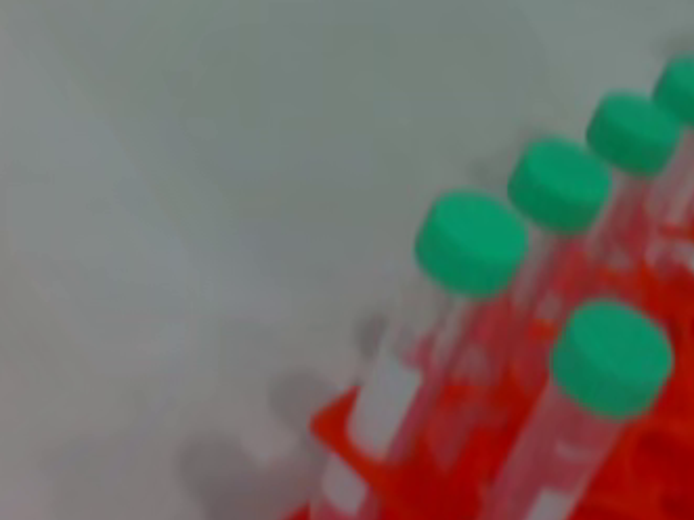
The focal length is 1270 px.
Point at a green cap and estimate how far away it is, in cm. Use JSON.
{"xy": [613, 357], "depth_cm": 22.9}
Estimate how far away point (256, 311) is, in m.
0.372
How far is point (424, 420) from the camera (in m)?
0.274
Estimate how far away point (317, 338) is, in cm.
37.1
